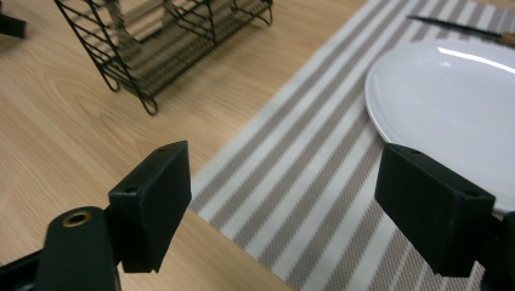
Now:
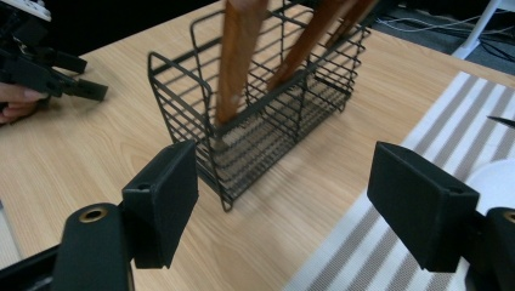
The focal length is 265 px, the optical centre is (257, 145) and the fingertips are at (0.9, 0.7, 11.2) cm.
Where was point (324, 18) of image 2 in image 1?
out of view
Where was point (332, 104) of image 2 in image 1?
[251, 14]
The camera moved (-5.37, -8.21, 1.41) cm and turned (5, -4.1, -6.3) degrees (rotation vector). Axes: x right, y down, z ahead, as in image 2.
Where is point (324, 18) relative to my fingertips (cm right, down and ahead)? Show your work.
Same point in image 1: out of view, so can't triangulate
Depth by eye ≈ 12.9 cm
Right of the camera = (x − centre x) × depth ÷ focal length = (324 − 257) × 12.9 ÷ 265 = 3.3 cm
Down from the camera = (y − centre y) × depth ÷ focal length = (18 − 145) × 12.9 ÷ 265 = -6.2 cm
Offset = (right, down, depth) − fingertips = (3.3, -6.2, 12.9) − (0.9, 0.7, 11.2) = (2.4, -6.9, 1.7) cm
Would closing now pinch that exact spot? no
